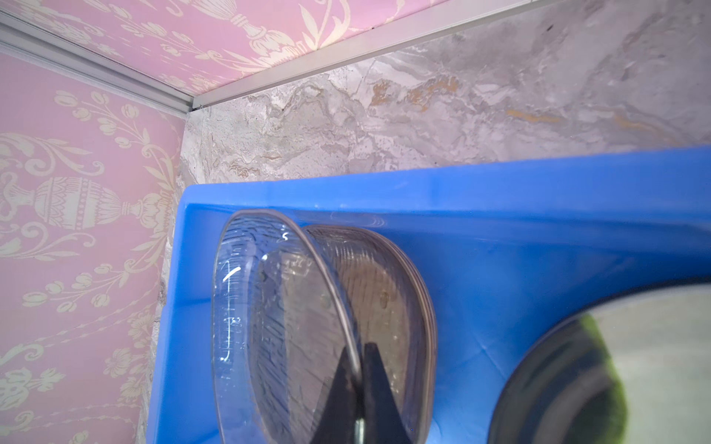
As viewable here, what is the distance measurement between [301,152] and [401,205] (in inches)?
7.94

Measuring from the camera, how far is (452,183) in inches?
2.48

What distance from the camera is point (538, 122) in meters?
0.137

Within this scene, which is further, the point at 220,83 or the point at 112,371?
the point at 112,371

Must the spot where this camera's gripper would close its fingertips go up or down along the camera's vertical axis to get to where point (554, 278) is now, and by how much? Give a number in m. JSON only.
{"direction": "up", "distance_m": 0.022}

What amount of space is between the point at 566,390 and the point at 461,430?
2.70 inches

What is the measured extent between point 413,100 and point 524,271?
127 millimetres

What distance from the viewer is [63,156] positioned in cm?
39.3

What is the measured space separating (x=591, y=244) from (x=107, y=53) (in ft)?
2.007

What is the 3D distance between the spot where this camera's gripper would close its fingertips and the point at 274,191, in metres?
0.071

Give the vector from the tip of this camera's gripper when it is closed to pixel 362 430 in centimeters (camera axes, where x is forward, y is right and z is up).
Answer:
(-3.5, 0.2, 0.2)

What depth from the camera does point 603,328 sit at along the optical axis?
0.089m

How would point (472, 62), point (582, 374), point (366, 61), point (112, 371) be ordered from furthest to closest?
1. point (112, 371)
2. point (366, 61)
3. point (472, 62)
4. point (582, 374)

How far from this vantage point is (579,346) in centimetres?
9.2

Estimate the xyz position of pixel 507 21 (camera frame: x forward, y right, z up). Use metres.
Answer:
(0.151, 0.091, 0.111)

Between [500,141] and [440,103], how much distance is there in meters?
0.047

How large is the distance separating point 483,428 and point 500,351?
4.0 cm

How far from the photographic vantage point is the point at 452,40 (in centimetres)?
17.0

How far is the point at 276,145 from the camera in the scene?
0.916 ft

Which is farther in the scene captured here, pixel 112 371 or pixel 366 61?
pixel 112 371

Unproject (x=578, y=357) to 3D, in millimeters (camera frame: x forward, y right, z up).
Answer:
(93, 83, -50)

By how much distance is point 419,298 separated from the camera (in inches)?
5.08

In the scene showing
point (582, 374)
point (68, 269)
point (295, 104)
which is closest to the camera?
point (582, 374)

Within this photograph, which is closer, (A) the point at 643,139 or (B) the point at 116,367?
(A) the point at 643,139

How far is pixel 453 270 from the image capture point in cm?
14.9

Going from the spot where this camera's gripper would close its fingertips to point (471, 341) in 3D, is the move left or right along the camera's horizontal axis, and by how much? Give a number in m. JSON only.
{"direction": "right", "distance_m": 0.065}

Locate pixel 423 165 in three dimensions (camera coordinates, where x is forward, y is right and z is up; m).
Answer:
(0.174, 0.046, 0.033)
